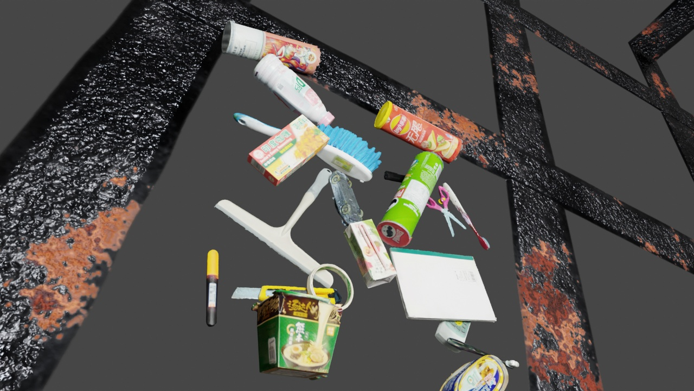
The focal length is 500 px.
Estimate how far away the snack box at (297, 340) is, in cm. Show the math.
Edges: (297, 292), (297, 377)
Actual span parallel to the image plane ≈ 12.6 cm
Span in the image = 377 − 292 = 85 px
Depth = focal length × actual span / span in the image = 500 × 12.6 / 85 = 74.1 cm
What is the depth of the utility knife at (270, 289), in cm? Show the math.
Edges: (233, 292), (341, 296)
Actual span parallel to the image plane ≈ 17.9 cm
Span in the image = √((341 − 233)² + (296 − 292)²) = 108 px
Depth = focal length × actual span / span in the image = 500 × 17.9 / 108 = 82.9 cm
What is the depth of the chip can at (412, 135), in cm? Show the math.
Edges: (378, 112), (459, 152)
Actual span parallel to the image plane ≈ 22.1 cm
Span in the image = √((459 − 378)² + (152 − 112)²) = 90 px
Depth = focal length × actual span / span in the image = 500 × 22.1 / 90 = 122.8 cm
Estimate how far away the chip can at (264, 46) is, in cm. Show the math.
Edges: (222, 35), (320, 61)
Actual span parallel to the image plane ≈ 22.9 cm
Span in the image = √((320 − 222)² + (61 − 35)²) = 101 px
Depth = focal length × actual span / span in the image = 500 × 22.9 / 101 = 113.4 cm
